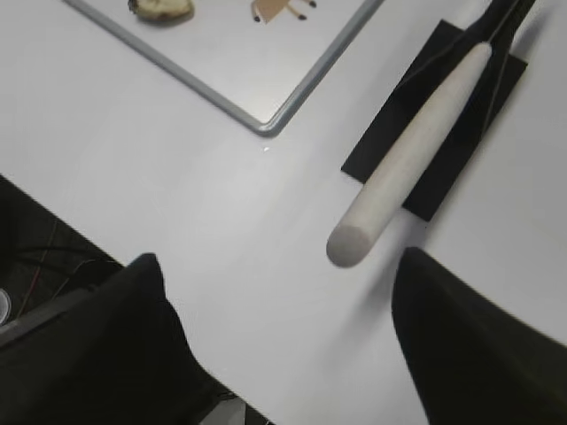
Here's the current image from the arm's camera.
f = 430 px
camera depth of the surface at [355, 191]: 34.1 centimeters.
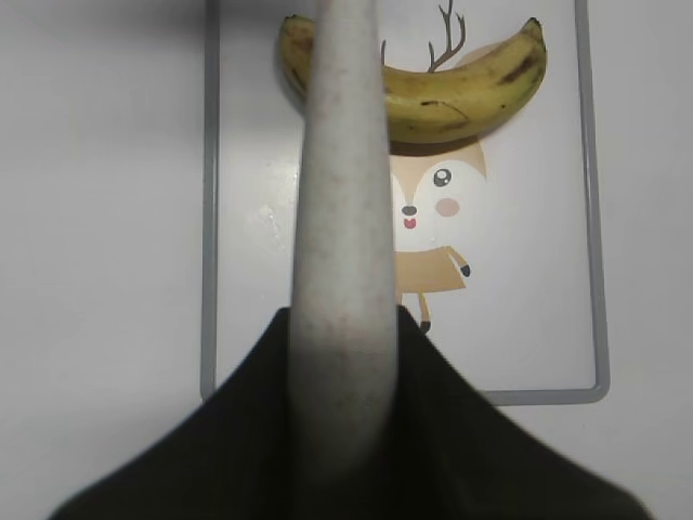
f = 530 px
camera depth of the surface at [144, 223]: 29.3 centimeters.
